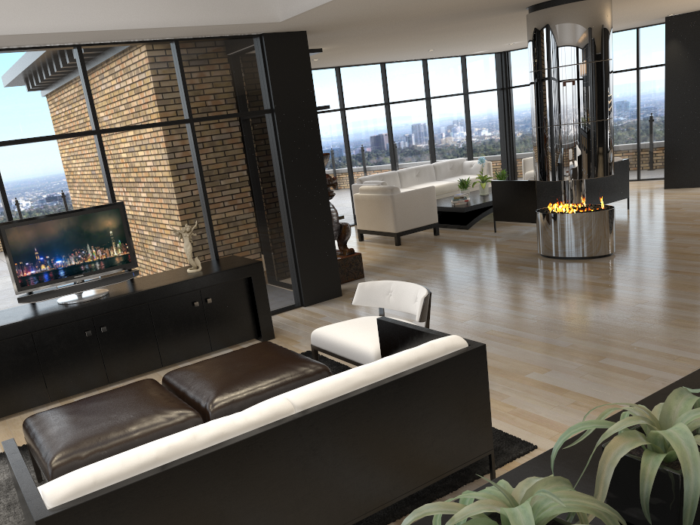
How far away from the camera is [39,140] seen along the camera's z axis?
5556 mm

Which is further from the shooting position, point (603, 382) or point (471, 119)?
point (471, 119)

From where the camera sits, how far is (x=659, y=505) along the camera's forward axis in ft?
3.69

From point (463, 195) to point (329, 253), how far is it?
3948 mm

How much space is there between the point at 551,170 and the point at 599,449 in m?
6.46

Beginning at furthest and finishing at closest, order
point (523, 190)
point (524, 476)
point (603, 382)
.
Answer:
1. point (523, 190)
2. point (603, 382)
3. point (524, 476)

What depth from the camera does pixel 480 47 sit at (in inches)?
476

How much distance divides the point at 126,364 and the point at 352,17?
12.3ft

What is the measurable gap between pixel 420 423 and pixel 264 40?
15.5ft

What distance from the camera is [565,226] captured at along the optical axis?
7.57 meters

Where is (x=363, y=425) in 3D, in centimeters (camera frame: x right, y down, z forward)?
(6, 69, 278)

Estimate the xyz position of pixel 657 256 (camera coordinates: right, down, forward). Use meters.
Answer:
(3.31, -0.05, 7.27)

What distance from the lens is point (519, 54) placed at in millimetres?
13785

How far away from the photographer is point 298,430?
2594mm

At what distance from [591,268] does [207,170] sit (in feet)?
13.4

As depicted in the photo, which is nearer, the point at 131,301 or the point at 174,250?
the point at 131,301

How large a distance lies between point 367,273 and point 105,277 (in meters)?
3.57

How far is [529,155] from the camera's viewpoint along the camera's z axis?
1414 cm

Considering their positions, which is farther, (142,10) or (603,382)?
(142,10)

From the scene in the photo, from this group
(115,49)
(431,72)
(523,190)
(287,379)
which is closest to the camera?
(287,379)

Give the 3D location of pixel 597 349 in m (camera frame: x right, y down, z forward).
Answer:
(1.82, 0.64, 4.88)

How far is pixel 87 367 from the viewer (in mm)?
5291

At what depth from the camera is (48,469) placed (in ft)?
10.4
